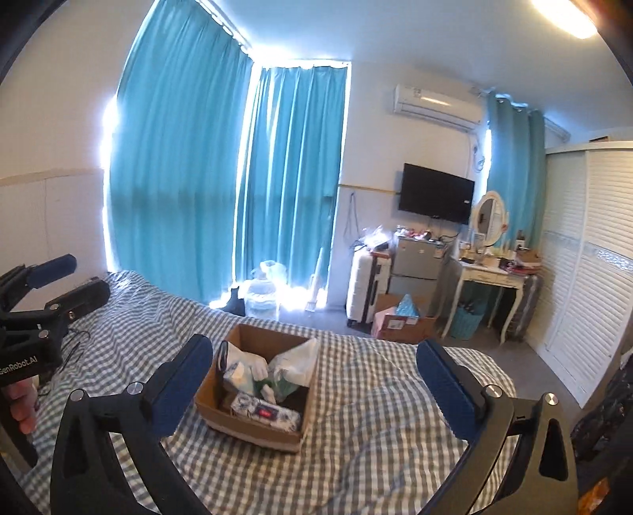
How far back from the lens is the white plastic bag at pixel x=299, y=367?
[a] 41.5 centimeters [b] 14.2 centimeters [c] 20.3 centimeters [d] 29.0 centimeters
[a] 41.5 centimeters
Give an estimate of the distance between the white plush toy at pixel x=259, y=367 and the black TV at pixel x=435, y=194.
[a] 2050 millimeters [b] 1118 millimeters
[a] 2050 millimeters
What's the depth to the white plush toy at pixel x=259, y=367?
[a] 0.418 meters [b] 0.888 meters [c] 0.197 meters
[a] 0.418 meters
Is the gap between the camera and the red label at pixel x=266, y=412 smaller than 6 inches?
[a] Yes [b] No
[b] No
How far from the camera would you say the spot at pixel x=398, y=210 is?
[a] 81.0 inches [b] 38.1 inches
[a] 81.0 inches
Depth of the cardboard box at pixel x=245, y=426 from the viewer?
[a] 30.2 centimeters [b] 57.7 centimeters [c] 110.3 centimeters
[a] 30.2 centimeters
